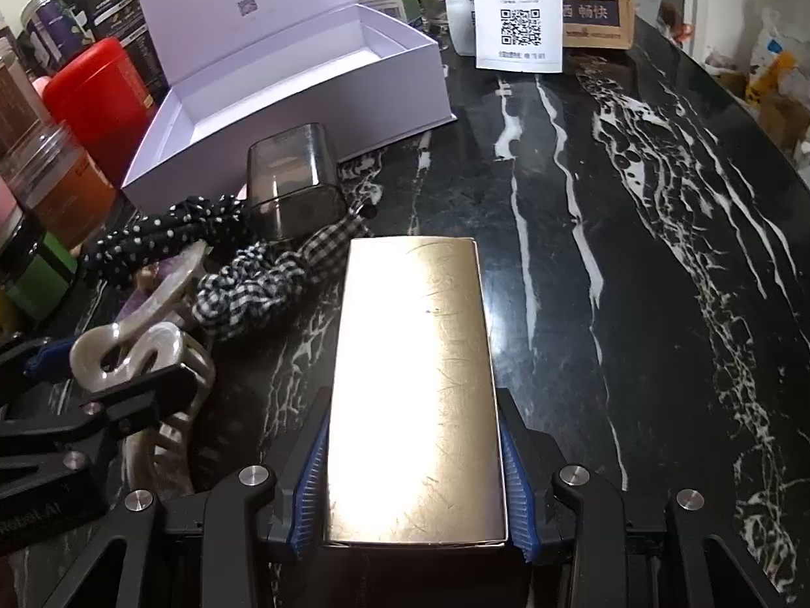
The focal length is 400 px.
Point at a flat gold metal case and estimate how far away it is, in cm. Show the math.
Pixel: (417, 387)
Edges: (332, 391), (494, 391)
Apparent size = 494 - 332 = 162 px
Physical size ≈ 4.3 cm
Distance = focal length * physical size / apparent size = 400 * 4.3 / 162 = 10.6 cm
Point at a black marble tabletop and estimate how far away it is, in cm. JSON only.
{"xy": [683, 250], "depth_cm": 15.7}
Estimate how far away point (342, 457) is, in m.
0.09
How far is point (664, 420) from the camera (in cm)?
11.8
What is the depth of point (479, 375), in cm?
10.6
